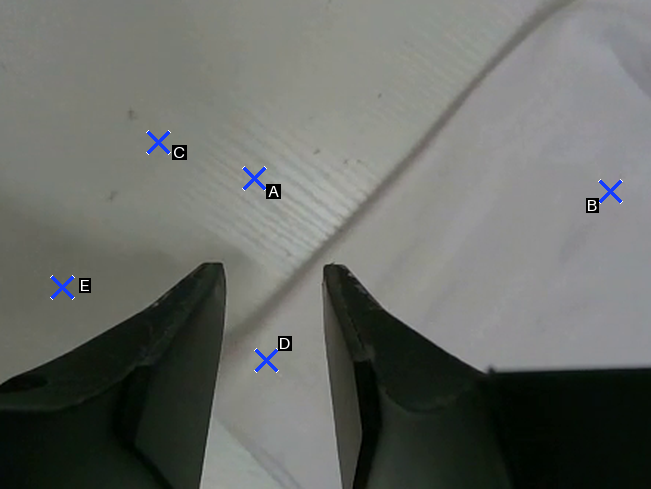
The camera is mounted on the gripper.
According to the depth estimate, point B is 24.0 cm from the camera.
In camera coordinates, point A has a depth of 18.2 cm.
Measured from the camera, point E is 16.3 cm away.
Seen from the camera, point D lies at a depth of 18.9 cm.
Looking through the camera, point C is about 17.0 cm away.
